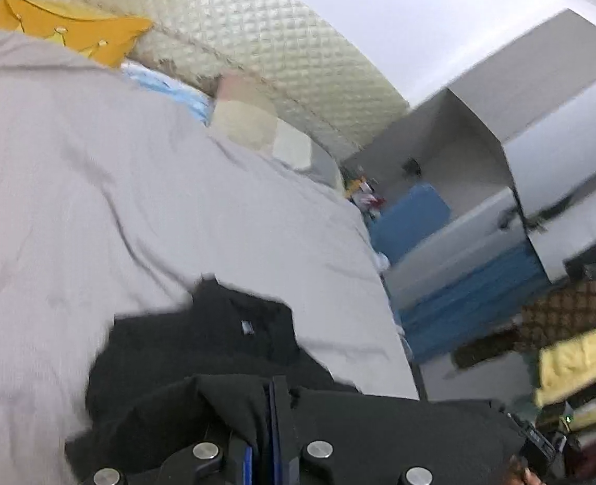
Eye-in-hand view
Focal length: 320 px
Prompt: Can you see whether the spot at (x=114, y=147) or the spot at (x=409, y=107) is farther from the camera?
Response: spot at (x=409, y=107)

Prompt: Need to know the nearer one: the spot at (x=495, y=160) or the spot at (x=414, y=176).
Response: spot at (x=495, y=160)

Prompt: What is the Euclidean distance between the spot at (x=414, y=176) and the spot at (x=379, y=40), in feet? Leave out the unit.
Response: 2.8

Prompt: In this image, is the spot at (x=379, y=40) over 2.6 feet away from the camera? (Y/N)
Response: Y.

Prompt: Which is the more distant of the spot at (x=468, y=322) and the spot at (x=230, y=184)?
Response: spot at (x=468, y=322)

